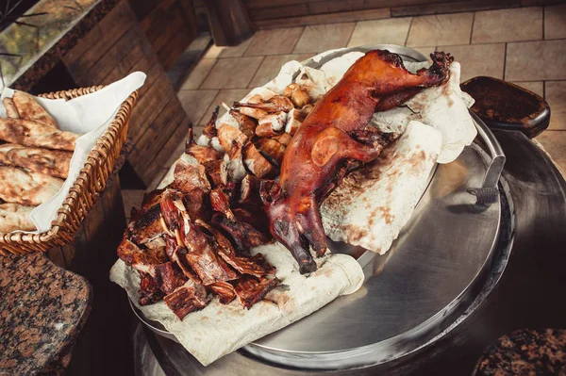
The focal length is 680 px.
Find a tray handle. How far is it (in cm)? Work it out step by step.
Location: (492, 168)
Edge pixels: (473, 111), (489, 205)
Size in the image = √((489 - 473)² + (205 - 111)²) = 95 px
Actual size ≈ 16.5 cm
Distance from the camera = focal length × actual size / size in the image = 680 × 16.5 / 95 = 118.1 cm
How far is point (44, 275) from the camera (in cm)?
123.8
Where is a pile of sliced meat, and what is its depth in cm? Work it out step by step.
Location: (214, 210)
Edge pixels: (165, 302), (291, 84)
Size in the image = √((291 - 165)² + (302 - 84)²) = 252 px
Actual size ≈ 44.4 cm
Distance from the camera = focal length × actual size / size in the image = 680 × 44.4 / 252 = 119.8 cm
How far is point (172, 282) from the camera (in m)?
1.150
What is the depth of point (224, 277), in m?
1.120
